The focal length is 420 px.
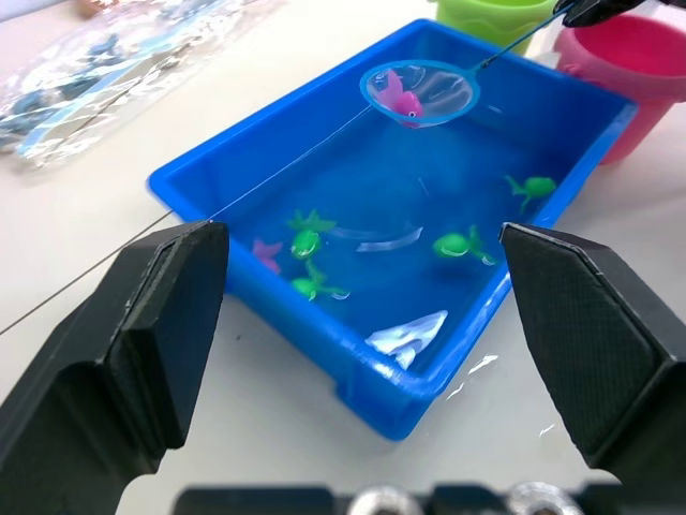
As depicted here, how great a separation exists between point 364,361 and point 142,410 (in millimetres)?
129

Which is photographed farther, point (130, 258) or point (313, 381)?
point (313, 381)

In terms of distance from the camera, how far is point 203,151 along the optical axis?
0.799ft

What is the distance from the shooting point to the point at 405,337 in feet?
0.80

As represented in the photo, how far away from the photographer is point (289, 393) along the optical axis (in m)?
0.23

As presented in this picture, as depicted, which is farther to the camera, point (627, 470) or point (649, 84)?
point (649, 84)

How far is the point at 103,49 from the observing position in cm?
42.2

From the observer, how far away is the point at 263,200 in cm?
29.4

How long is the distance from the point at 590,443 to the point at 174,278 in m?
0.07

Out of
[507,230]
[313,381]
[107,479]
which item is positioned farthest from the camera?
[313,381]

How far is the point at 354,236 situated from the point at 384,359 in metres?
0.12

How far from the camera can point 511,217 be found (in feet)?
0.99

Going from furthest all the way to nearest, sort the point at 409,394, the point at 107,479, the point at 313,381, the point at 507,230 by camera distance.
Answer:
the point at 313,381 > the point at 409,394 > the point at 507,230 > the point at 107,479

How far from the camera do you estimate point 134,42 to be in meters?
0.44

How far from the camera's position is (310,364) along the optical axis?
24.1 centimetres

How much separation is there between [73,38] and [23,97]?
0.10 meters

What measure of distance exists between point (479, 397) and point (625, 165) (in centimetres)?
27.2

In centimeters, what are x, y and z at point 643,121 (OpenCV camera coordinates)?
(24.0, -10.7, 32.9)

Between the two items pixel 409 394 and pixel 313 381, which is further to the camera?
pixel 313 381

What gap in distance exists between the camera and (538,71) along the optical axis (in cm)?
32.6

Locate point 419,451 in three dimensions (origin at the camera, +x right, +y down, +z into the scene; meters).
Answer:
(0.040, 0.100, 0.215)

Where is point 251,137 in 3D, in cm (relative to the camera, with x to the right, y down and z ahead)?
(-5.7, -7.5, 26.5)

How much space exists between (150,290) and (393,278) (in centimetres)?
21.3
